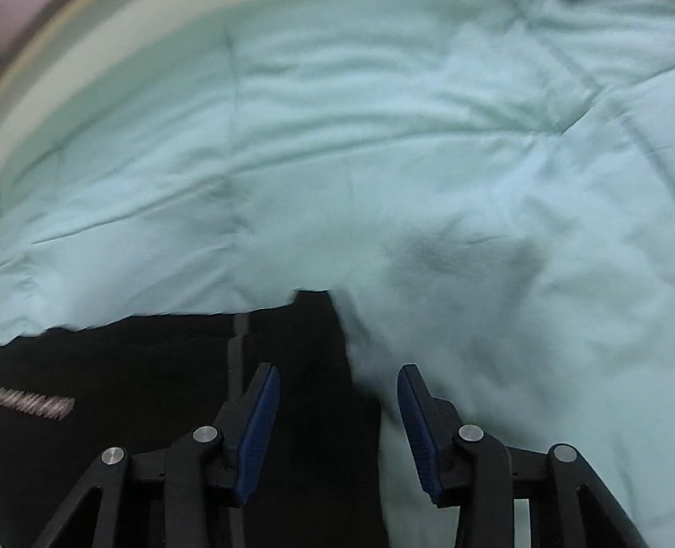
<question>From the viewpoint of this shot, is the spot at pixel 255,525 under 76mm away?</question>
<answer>No.</answer>
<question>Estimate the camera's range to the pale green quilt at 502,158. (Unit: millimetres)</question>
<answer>215mm.</answer>
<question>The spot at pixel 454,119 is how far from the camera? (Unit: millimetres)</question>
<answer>239mm.</answer>
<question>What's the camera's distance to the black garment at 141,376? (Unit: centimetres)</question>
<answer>19cm.</answer>
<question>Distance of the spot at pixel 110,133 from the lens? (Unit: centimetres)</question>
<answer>36cm.</answer>
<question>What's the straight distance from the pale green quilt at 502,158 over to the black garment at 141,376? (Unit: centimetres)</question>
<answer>30cm.</answer>
